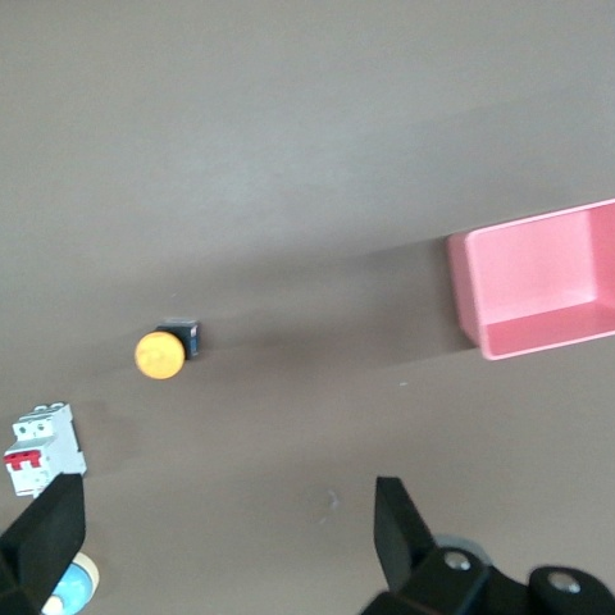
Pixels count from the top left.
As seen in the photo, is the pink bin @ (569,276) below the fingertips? No.
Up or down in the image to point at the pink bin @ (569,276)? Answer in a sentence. That's a move up.
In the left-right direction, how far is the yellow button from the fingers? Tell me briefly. 7cm left.
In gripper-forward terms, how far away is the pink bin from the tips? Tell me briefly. 30cm forward.
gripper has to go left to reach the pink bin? No.
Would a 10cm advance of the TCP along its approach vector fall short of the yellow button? Yes.
